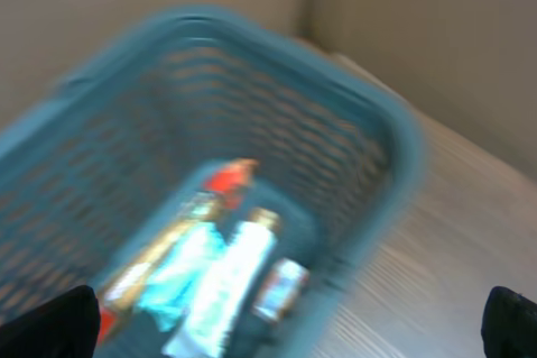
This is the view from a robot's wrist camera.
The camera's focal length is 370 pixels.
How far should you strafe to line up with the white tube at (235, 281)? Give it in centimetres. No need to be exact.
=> Estimate: 6cm to the left.
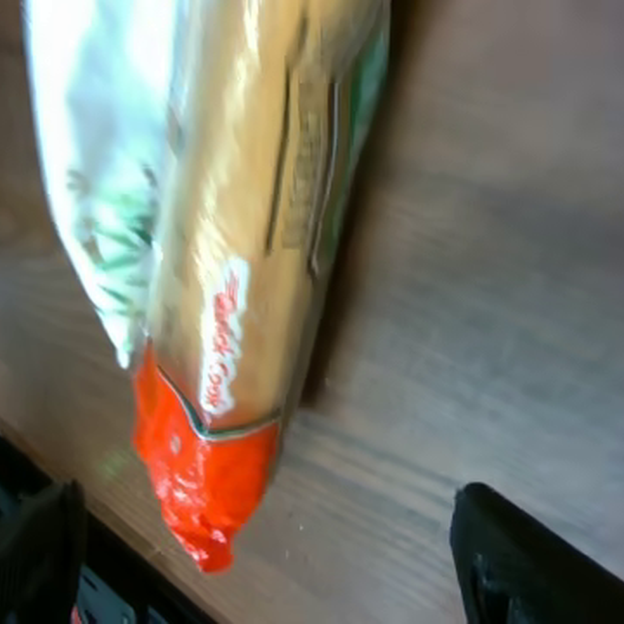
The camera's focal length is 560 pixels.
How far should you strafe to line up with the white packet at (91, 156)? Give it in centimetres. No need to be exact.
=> Estimate: 6cm to the left.
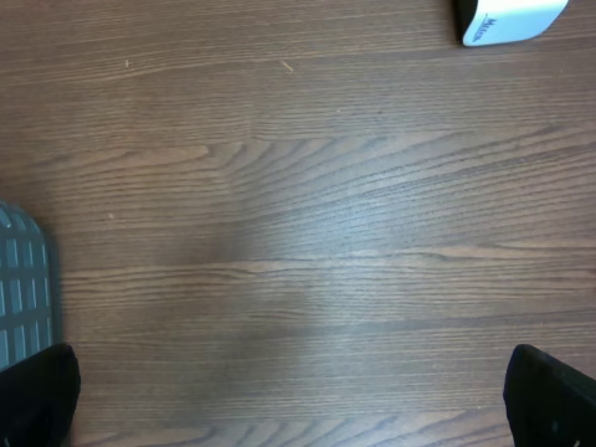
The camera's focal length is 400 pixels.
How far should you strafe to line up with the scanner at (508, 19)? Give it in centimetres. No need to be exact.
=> Estimate: 21cm to the right.
